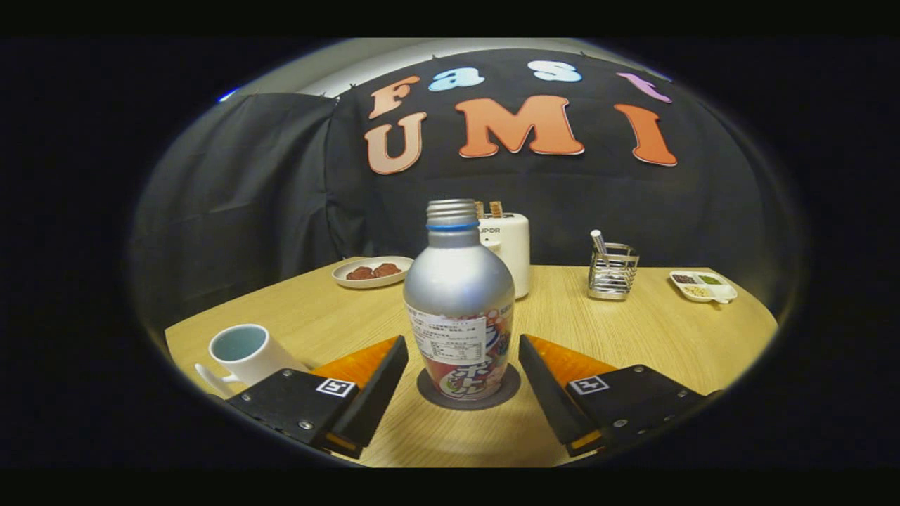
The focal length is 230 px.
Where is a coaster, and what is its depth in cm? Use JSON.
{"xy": [430, 391], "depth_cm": 19.4}
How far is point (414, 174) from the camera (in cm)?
77.9
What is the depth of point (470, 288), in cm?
13.0
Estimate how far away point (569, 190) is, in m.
0.608
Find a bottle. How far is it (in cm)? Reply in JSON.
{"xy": [459, 295], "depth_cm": 12.9}
